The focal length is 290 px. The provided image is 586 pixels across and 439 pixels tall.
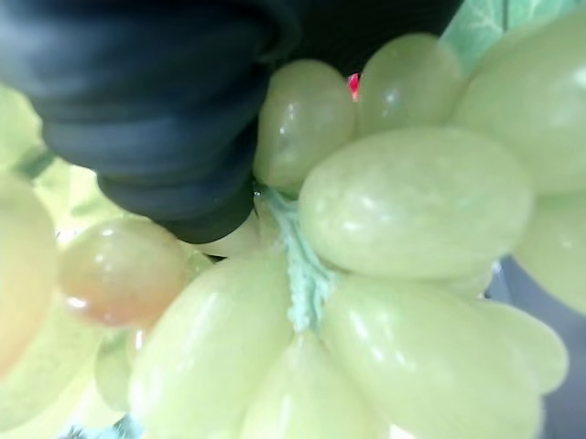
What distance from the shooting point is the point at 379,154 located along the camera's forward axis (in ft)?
0.20

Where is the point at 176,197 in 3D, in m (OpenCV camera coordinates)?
(-0.022, -0.008, 0.063)

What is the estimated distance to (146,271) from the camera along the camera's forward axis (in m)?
0.07

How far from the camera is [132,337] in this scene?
0.258 ft

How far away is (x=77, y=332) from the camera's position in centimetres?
7.6

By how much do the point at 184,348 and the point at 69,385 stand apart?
3.9cm

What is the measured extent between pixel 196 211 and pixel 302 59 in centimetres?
5.3

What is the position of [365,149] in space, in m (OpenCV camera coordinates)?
(0.019, -0.018, 0.063)

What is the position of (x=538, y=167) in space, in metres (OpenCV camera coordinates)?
(0.050, -0.013, 0.055)

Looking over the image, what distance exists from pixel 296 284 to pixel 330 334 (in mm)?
15

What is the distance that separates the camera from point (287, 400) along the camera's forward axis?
2.38 inches

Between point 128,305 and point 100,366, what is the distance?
0.97 inches

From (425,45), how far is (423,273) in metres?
0.06

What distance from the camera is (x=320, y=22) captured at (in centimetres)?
7.7

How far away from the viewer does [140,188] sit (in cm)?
6.2

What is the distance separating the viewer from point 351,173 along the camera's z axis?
0.06 meters

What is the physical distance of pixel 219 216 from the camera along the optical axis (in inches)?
2.87

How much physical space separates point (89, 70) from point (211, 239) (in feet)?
0.15

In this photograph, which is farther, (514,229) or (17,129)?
(17,129)
